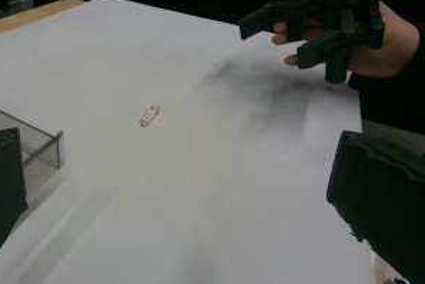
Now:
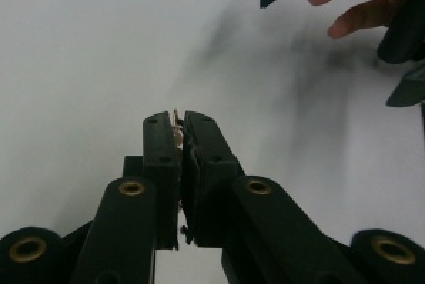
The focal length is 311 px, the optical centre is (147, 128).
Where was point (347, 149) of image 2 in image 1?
[305, 123]
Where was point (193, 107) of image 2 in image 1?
[203, 97]
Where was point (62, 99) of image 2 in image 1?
[122, 88]
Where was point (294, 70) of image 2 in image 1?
[271, 87]
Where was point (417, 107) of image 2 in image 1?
[357, 108]
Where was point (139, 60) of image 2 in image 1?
[170, 76]
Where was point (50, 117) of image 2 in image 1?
[115, 95]
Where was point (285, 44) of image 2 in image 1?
[266, 76]
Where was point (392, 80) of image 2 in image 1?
[341, 96]
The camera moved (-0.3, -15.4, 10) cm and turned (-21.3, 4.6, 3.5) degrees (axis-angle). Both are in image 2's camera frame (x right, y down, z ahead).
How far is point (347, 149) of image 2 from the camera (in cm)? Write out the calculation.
In image 1: (305, 123)
Lens distortion: small
Corrected for the turn = (305, 123) rotated by (21.3, -4.6, -3.5) degrees = (282, -6)
Parallax in y = -6 − 149 = -155 px
Pixels from centre = -6 − 128 = -134 px
Depth = (focal length × move down − pixels from centre × move ahead) / parallax = (311 × (-15.4) − (-134) × 10) / (-155) = (-4789.4 − (-1340)) / (-155) = -3449.4 / (-155) = 22.3 cm
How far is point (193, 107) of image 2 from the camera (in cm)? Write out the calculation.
In image 1: (203, 97)
Lens distortion: small
Corrected for the turn = (203, 97) rotated by (21.3, -4.6, -3.5) degrees = (176, -32)
Parallax in y = -32 − 107 = -139 px
Pixels from centre = -32 − 128 = -160 px
Depth = (focal length × move down − pixels from centre × move ahead) / parallax = (311 × (-15.4) − (-160) × 10) / (-139) = (-4789.4 − (-1600)) / (-139) = -3189.4 / (-139) = 22.9 cm
